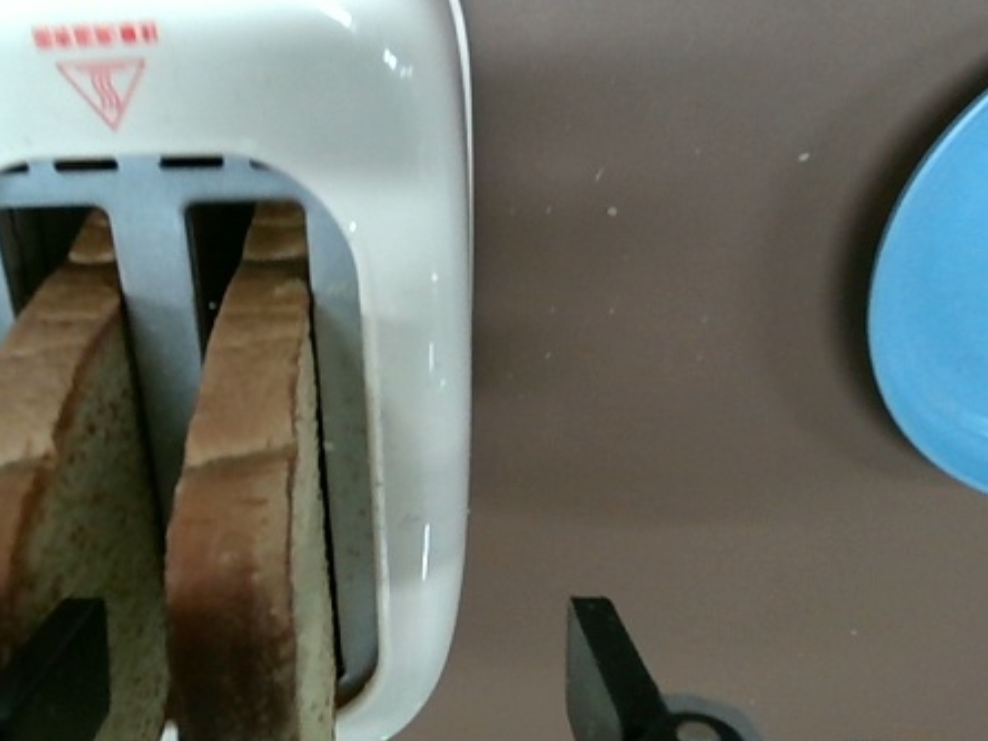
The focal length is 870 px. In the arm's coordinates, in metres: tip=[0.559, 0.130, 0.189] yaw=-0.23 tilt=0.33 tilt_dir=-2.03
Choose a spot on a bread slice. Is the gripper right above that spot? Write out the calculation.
Bread slice: pixel (248, 577)
Where the gripper would land: (337, 622)
Offset right in the image ≈ -0.010 m
Offset up in the image ≈ 0.033 m
Image right, in the arm's axes = (cos(yaw), sin(yaw)) = (cos(-0.23), sin(-0.23)) = (0.974, -0.228)
Image up, in the arm's axes = (-sin(yaw), cos(yaw)) = (0.228, 0.974)
Move = offset right × image right + offset up × image up = -0.010 × (0.974, -0.228) + 0.033 × (0.228, 0.974) = (-0.002, 0.034) m
New position = tip + move = (0.559, 0.130) + (-0.002, 0.034) = (0.557, 0.164) m
Distance to move = √((-0.002)² + 0.034²) = 0.034 m
Lined up (within 0.02 m)? 0.034 ≥ 0.02, so no
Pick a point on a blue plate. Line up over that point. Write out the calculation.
Blue plate: pixel (986, 274)
Where the gripper would land: (337, 622)
Offset right in the image ≈ 0.225 m
Offset up in the image ≈ -0.005 m (as if seen from straight overhead; perspective puts the point's pixel above the landing spot)
Image right, in the arm's axes = (cos(yaw), sin(yaw)) = (cos(-0.23), sin(-0.23)) = (0.974, -0.228)
Image up, in the arm's axes = (-sin(yaw), cos(yaw)) = (0.228, 0.974)
Move = offset right × image right + offset up × image up = 0.225 × (0.974, -0.228) + (-0.005) × (0.228, 0.974) = (0.218, -0.056) m
New position = tip + move = (0.559, 0.130) + (0.218, -0.056) = (0.777, 0.074) m
Distance to move = √(0.218² + (-0.056)²) = 0.225 m
Lined up before moving (within 0.02 m)? 0.225 ≥ 0.02, so no
